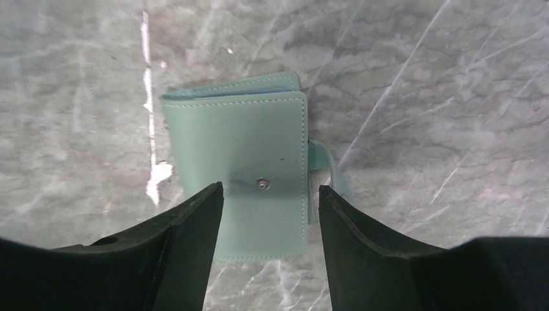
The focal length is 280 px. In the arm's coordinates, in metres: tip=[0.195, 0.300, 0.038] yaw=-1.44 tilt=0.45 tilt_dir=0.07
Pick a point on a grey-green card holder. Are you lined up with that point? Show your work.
Grey-green card holder: pixel (239, 142)
Where the gripper would land: (269, 175)
Offset right in the image ≈ -0.015 m
Offset up in the image ≈ 0.020 m
Image right, in the arm's axes = (cos(yaw), sin(yaw)) = (cos(-1.44), sin(-1.44)) = (0.130, -0.991)
Image up, in the arm's axes = (-sin(yaw), cos(yaw)) = (0.991, 0.130)
Move = offset right × image right + offset up × image up = -0.015 × (0.130, -0.991) + 0.020 × (0.991, 0.130) = (0.018, 0.017) m
New position = tip + move = (0.195, 0.300) + (0.018, 0.017) = (0.213, 0.317) m
Length of the move = √(0.018² + 0.017²) = 0.025 m
Lined up (within 0.02 m)? 0.025 ≥ 0.02, so no
